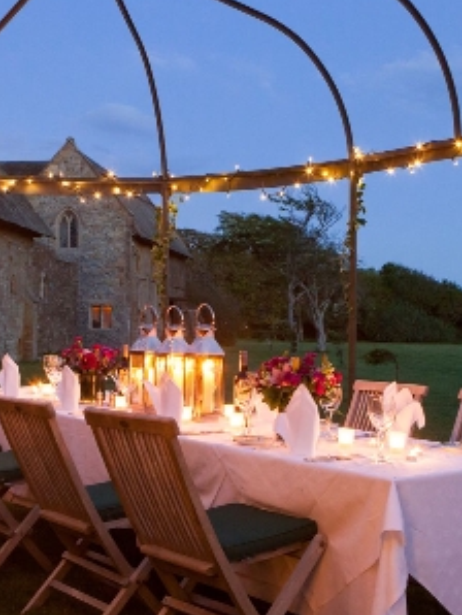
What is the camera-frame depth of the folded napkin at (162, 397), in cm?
484.8
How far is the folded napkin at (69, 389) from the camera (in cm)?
557.8
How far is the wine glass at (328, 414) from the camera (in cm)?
441.0
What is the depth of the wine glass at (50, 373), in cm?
619.5
